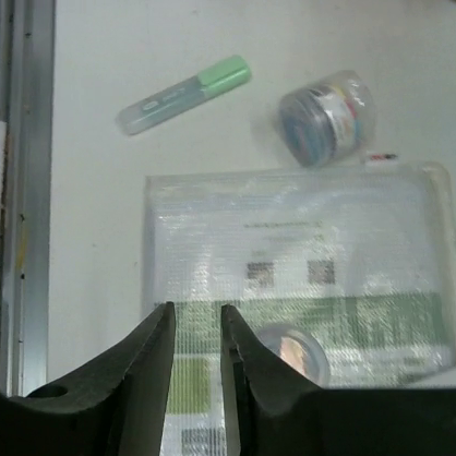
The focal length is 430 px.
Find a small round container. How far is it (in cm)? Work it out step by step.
Position in the image: (327, 117)
Edges: (285, 138), (372, 100)
Apparent size = √((372 − 285)² + (138 − 100)²) = 95 px
True size ≈ 6.9 cm
Distance from the camera = focal length × true size / apparent size = 430 × 6.9 / 95 = 31.2 cm
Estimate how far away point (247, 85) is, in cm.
37.1
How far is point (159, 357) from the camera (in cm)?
12.5
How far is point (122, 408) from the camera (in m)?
0.077
